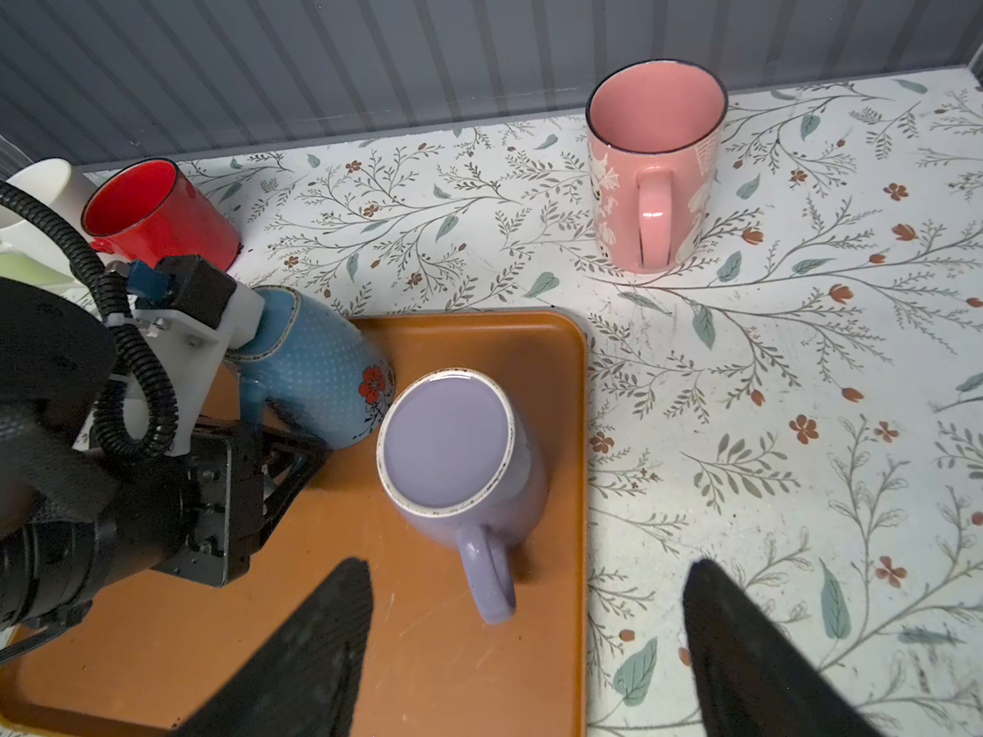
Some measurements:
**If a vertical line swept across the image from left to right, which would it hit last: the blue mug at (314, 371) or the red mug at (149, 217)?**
The blue mug

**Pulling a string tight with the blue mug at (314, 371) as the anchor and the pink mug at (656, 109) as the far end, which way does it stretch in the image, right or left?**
Right

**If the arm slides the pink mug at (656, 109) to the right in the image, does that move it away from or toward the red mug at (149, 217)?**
Away from

